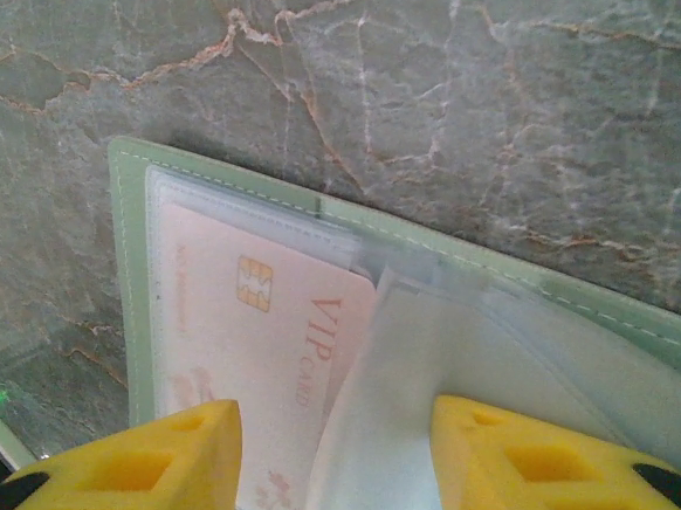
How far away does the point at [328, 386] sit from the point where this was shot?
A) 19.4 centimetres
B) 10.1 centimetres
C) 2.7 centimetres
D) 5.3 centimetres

B)

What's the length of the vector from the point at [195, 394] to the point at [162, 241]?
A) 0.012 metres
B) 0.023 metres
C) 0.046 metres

C)

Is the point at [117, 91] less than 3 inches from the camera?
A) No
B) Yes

A)

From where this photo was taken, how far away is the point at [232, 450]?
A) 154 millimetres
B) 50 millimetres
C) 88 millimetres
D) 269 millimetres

C)

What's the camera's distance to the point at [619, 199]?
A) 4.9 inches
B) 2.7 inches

B)

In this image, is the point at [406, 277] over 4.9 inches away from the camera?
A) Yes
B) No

B)

